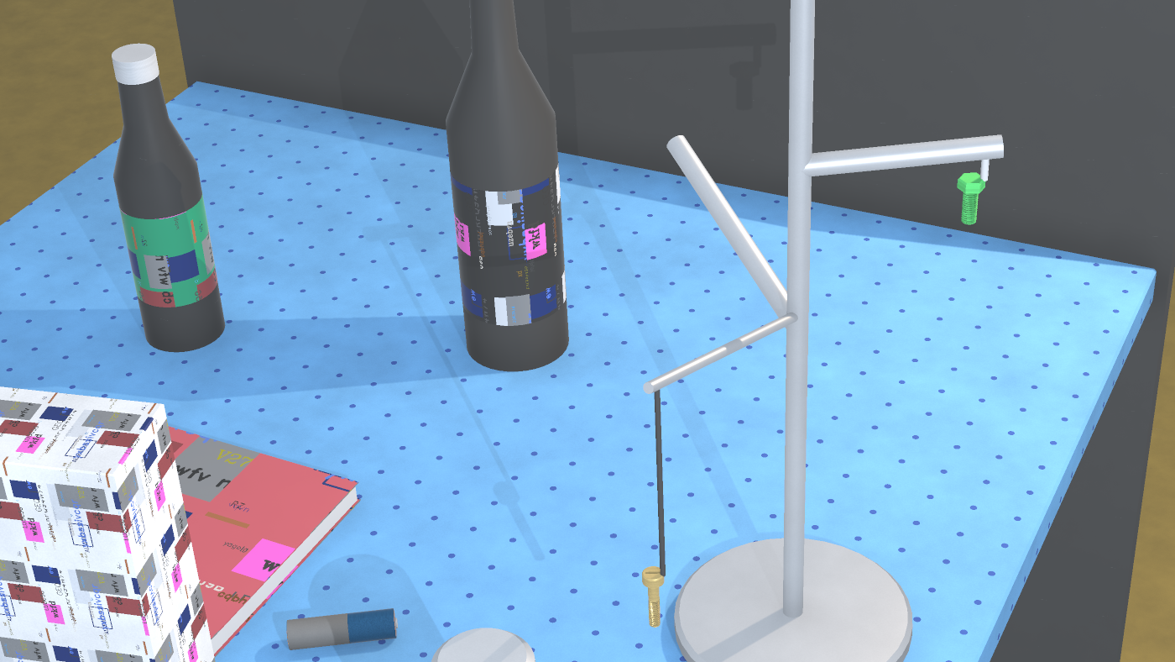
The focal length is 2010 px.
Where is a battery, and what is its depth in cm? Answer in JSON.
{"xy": [342, 628], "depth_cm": 120.9}
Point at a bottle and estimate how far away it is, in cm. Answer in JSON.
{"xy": [163, 213], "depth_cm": 142.9}
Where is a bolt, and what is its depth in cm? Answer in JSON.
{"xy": [653, 584], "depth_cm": 102.1}
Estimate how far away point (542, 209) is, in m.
1.390
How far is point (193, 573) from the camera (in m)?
1.004
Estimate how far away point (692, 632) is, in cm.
119.5
